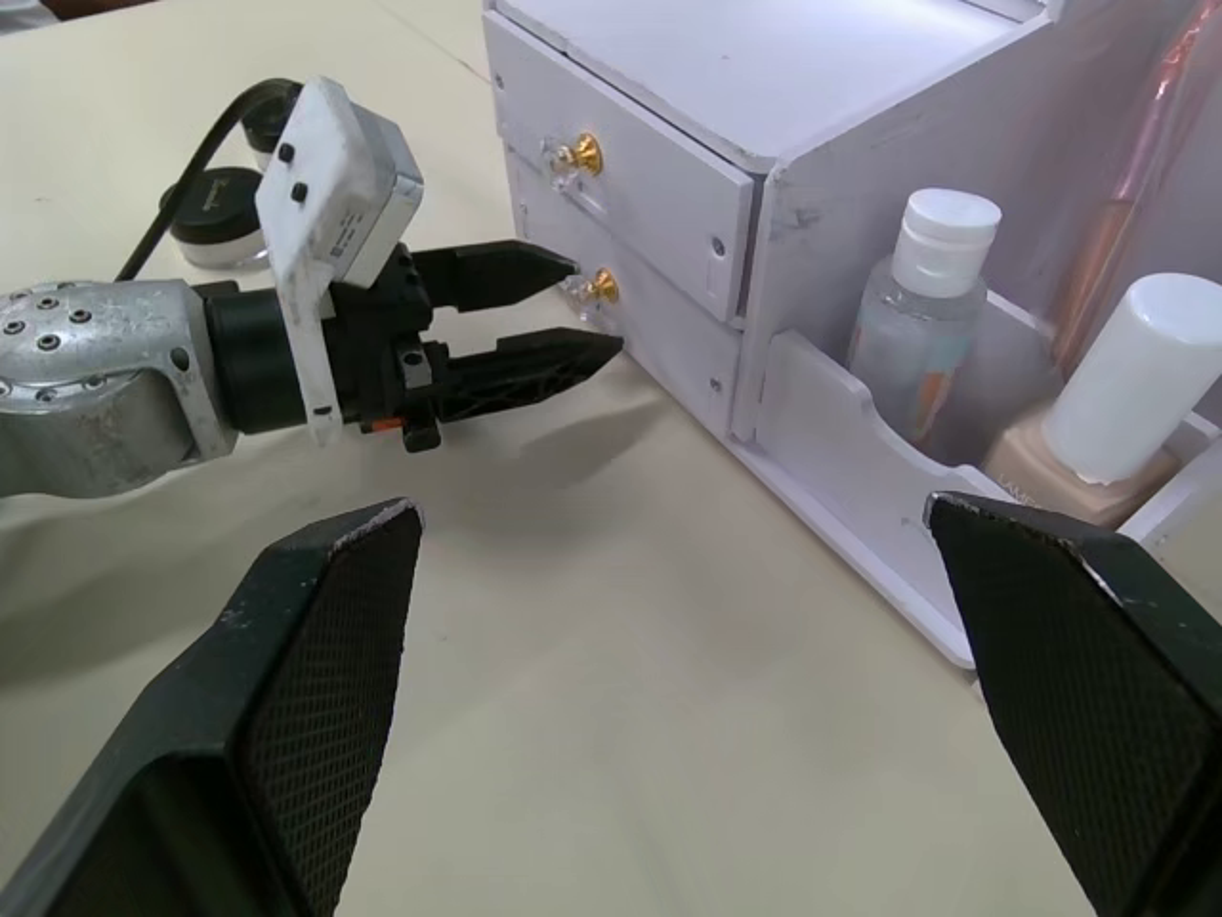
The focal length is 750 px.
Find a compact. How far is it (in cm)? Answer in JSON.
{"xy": [214, 228], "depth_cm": 35.4}
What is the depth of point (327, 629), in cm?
7.1
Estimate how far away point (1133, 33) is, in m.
0.224
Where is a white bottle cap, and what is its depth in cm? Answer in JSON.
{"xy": [948, 230], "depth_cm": 18.0}
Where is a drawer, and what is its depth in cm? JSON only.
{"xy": [690, 352], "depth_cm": 26.8}
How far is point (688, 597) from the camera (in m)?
0.247
